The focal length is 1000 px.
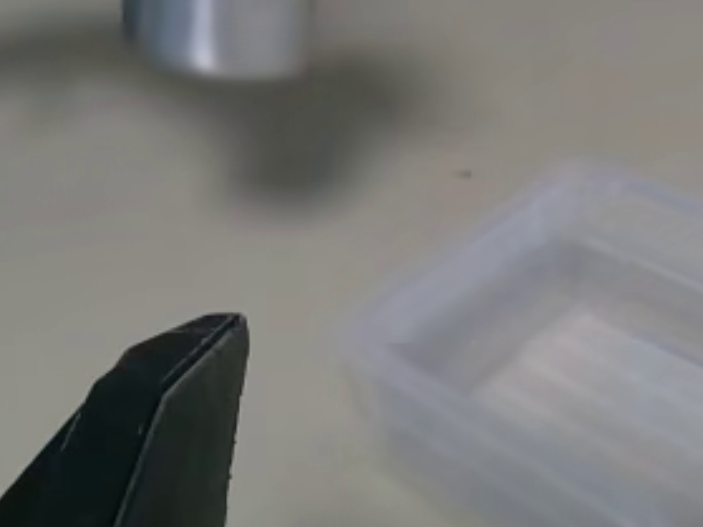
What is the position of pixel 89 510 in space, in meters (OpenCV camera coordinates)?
(-0.022, 0.021, 0.084)

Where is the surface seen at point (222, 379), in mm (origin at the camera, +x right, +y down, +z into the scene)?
(-15, 13, 115)

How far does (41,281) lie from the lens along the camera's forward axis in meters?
0.359

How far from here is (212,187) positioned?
1.325 ft

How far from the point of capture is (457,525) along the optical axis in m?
0.243

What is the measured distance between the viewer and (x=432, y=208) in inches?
14.65

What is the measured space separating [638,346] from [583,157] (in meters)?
0.120

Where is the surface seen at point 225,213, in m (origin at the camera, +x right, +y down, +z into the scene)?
(-0.047, -0.019, 0.385)

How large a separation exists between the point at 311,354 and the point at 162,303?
0.061 m

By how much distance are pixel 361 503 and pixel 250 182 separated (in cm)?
18.1

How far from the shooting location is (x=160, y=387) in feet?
0.329

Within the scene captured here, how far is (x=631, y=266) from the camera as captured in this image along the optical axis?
0.313m

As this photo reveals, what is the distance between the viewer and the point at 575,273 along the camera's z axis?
1.017ft

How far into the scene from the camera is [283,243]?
36.3cm

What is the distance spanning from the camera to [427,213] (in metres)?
0.369
